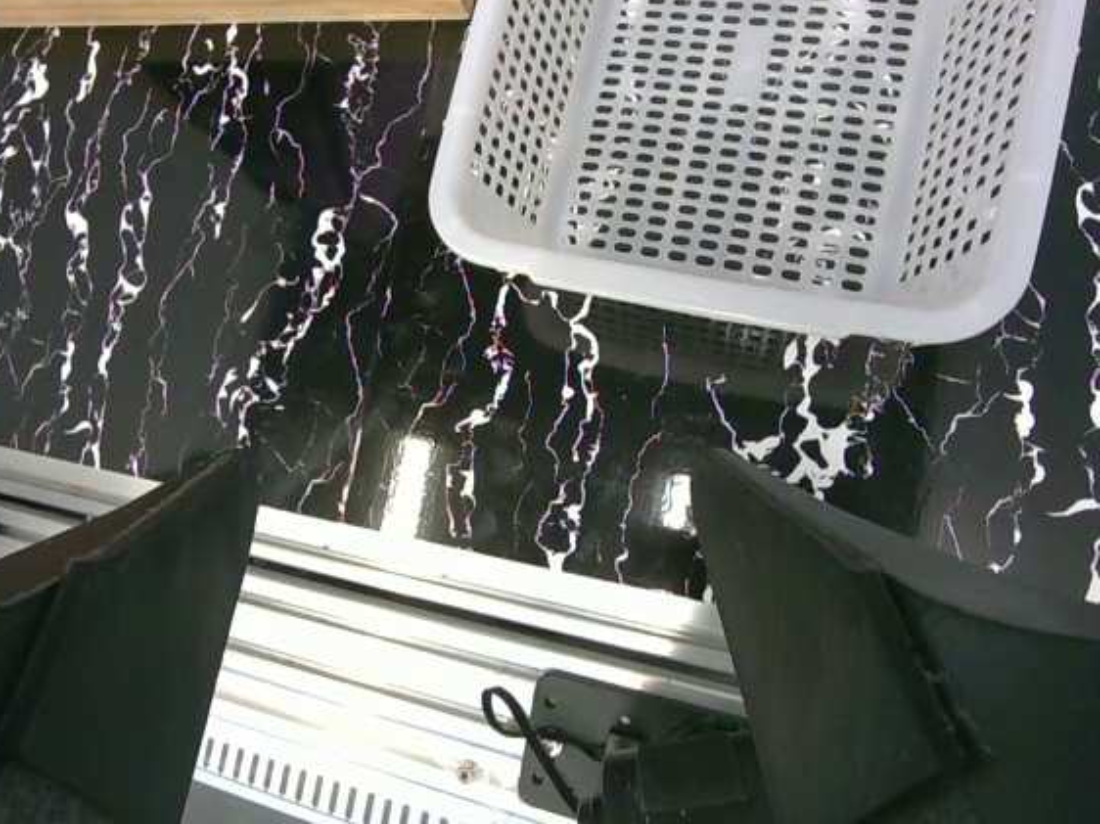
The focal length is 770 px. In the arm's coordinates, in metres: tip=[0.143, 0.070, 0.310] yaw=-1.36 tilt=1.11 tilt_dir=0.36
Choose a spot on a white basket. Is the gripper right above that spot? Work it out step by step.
White basket: at (762, 104)
Going straight down, the gripper lands at: (632, 505)
Error right in the picture: about 0.088 m
Error up in the picture: about 0.228 m
Picture right, in the arm's axes = (cos(yaw), sin(yaw)) = (cos(-1.36), sin(-1.36)) = (0.209, -0.978)
Picture up, in the arm's axes = (-sin(yaw), cos(yaw)) = (0.978, 0.209)
Move = error right * picture right + error up * picture up = 0.088 * (0.209, -0.978) + 0.228 * (0.978, 0.209) = (0.241, -0.038) m
Target = tip + move = (0.143, 0.070) + (0.241, -0.038) = (0.384, 0.032) m
Length of the move = sqrt(0.241^2 + (-0.038)^2) = 0.244 m
Lined up (within 0.02 m)? 0.244 >= 0.02, so no
